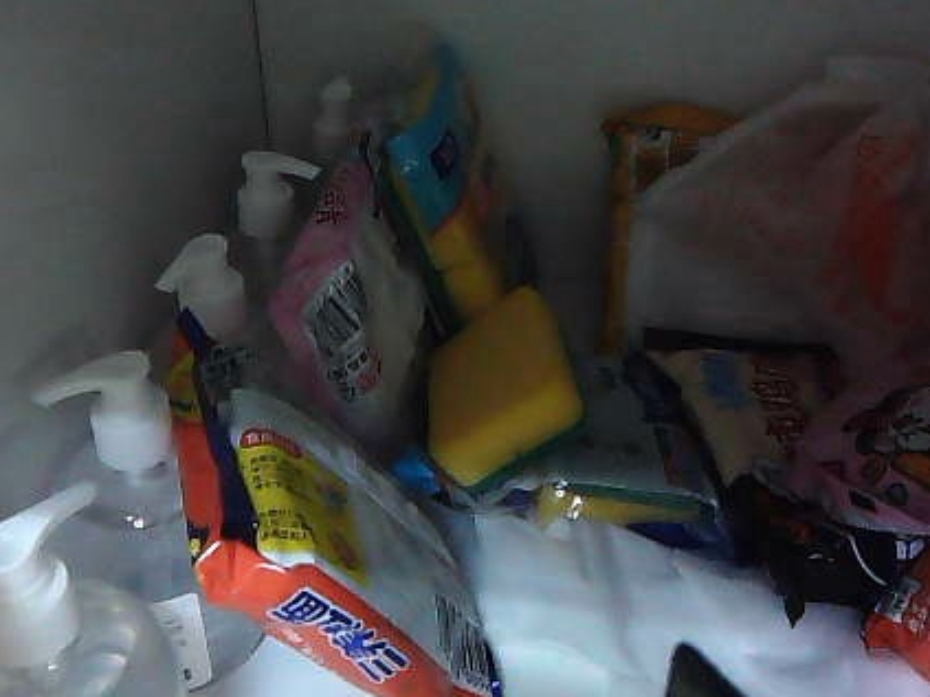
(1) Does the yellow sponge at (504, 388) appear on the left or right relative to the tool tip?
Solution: right
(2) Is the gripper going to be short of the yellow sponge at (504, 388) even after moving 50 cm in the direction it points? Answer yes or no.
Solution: No
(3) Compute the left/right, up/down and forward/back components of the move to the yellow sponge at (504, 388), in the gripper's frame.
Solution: Right 7.0 cm, down 20.8 cm, forward 31.0 cm
